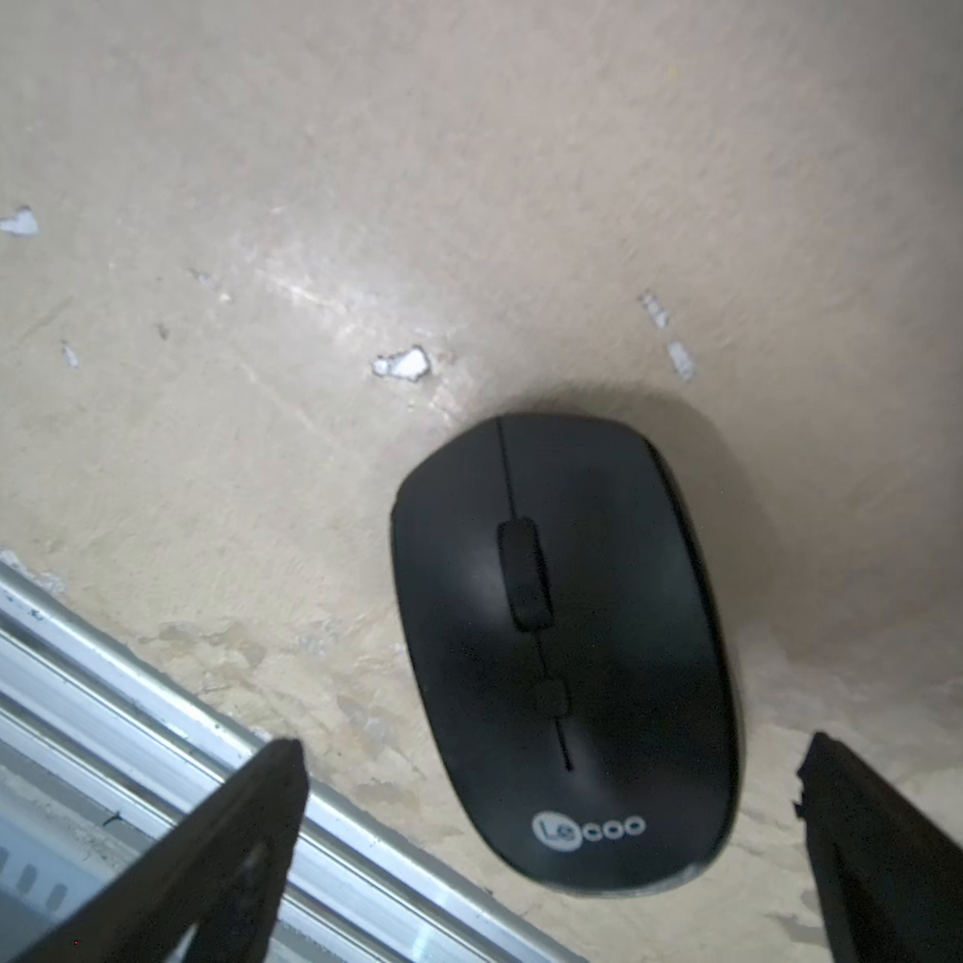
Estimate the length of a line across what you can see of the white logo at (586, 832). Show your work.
Real size ≈ 1.9 cm
Edge pixels: (532, 830), (634, 835)
Apparent size = sqrt((634 - 532)^2 + (835 - 830)^2) = 102 px
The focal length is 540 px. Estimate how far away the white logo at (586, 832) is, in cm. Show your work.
Depth = focal length * real size / apparent size = 540 * 1.9 / 102 = 10.1 cm
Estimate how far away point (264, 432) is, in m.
0.115
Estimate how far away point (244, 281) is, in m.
0.104
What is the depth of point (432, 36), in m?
0.085
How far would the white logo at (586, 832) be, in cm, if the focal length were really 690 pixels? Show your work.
Depth = focal length * real size / apparent size = 690 * 1.9 / 102 = 12.9 cm
